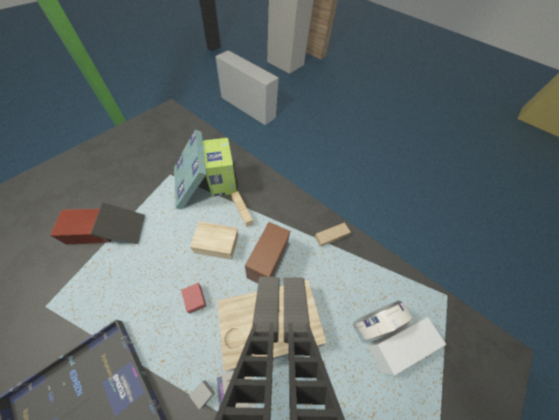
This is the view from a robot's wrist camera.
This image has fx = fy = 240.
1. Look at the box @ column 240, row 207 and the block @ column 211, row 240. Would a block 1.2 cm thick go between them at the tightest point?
yes
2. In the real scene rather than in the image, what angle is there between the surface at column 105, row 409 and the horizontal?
0 deg
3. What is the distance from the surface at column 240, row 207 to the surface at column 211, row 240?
9.6 cm
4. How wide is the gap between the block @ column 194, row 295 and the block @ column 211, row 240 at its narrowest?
5.8 cm
